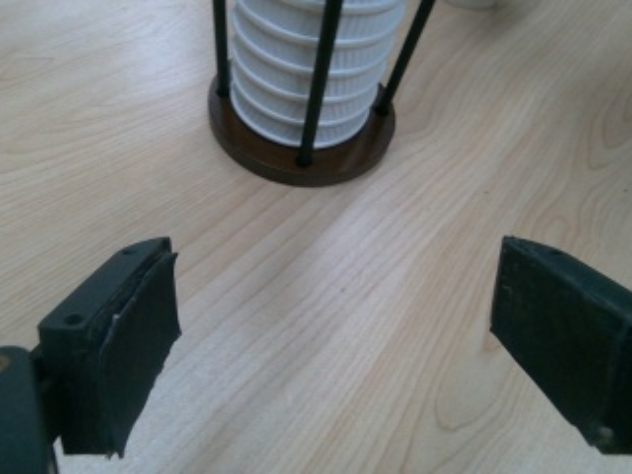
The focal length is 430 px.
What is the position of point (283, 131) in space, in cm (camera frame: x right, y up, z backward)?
(-1.7, 5.3, -21.3)

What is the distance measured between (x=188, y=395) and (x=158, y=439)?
1.8 centimetres

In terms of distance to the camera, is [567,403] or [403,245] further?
[403,245]

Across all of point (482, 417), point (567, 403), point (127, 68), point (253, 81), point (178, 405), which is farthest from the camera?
point (127, 68)

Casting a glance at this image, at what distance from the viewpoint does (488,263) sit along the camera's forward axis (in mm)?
219

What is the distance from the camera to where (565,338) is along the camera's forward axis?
7.8cm

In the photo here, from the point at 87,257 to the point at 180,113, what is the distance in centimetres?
9.8

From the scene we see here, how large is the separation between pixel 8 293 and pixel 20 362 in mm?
133

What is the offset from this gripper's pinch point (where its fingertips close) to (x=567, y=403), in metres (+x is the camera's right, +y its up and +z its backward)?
(0.041, -0.023, 0.034)

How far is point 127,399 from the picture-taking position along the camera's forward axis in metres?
0.07

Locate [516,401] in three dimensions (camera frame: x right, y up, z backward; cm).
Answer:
(8.3, -6.9, -18.3)

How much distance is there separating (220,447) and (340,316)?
0.07 meters

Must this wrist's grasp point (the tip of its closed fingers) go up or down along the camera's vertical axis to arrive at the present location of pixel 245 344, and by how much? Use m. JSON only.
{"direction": "down", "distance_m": 0.038}

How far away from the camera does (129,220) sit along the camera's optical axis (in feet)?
0.63

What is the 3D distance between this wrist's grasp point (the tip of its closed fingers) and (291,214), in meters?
0.10

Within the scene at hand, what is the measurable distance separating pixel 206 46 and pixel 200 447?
0.764 feet

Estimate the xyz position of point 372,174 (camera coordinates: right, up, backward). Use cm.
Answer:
(3.0, 3.4, -23.6)

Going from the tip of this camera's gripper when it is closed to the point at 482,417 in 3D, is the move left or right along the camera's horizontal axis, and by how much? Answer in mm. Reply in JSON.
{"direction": "right", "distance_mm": 64}

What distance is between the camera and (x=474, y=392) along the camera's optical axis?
18.2cm

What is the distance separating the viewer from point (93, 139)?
213 mm

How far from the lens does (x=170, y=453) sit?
148 mm

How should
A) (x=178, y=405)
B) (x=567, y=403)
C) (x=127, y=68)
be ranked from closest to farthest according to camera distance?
(x=567, y=403), (x=178, y=405), (x=127, y=68)

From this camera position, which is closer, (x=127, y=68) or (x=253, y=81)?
(x=253, y=81)

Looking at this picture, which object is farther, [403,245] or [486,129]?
[486,129]

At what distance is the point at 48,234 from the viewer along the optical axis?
0.596 ft

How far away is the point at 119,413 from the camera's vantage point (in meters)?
0.07

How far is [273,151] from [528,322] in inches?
6.19
